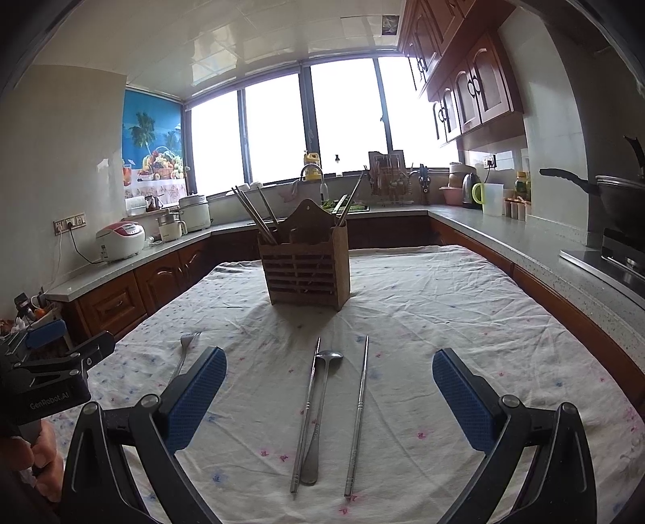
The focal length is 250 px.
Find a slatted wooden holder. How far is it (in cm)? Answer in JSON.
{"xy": [305, 271], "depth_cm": 41.6}
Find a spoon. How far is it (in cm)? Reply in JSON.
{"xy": [310, 466], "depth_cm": 15.6}
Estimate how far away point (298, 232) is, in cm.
42.0
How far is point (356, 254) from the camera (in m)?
0.711
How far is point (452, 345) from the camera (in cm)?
28.1
